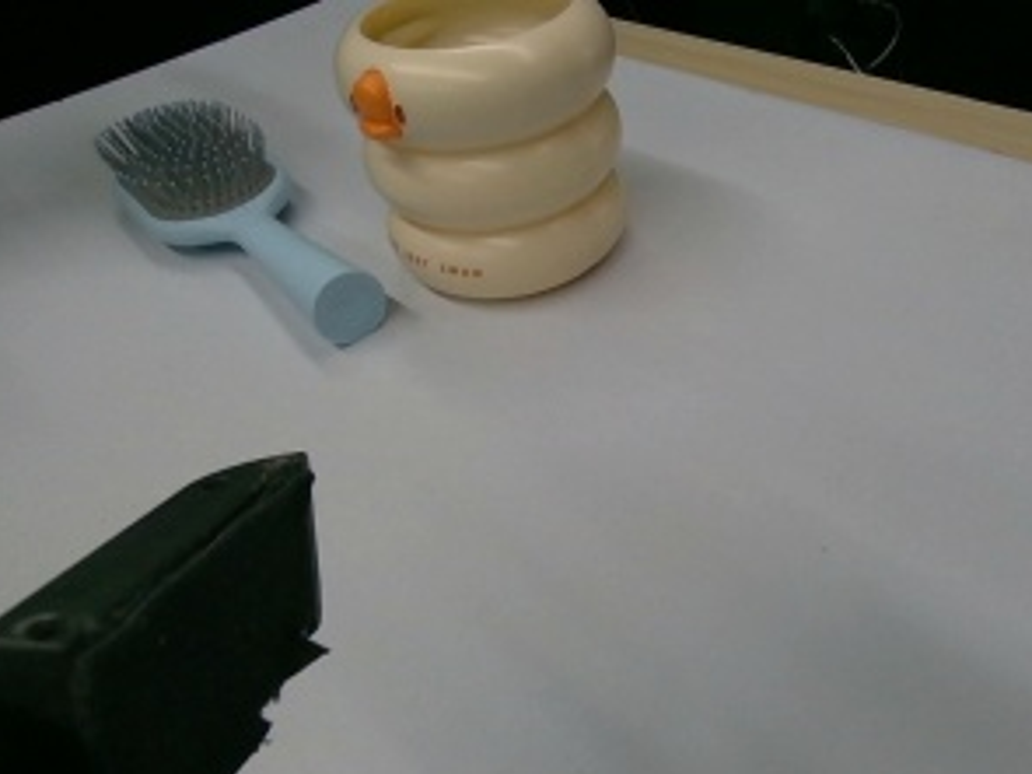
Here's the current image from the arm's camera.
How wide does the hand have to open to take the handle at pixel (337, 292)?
24 mm
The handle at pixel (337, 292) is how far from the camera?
293 mm
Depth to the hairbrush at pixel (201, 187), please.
355 mm
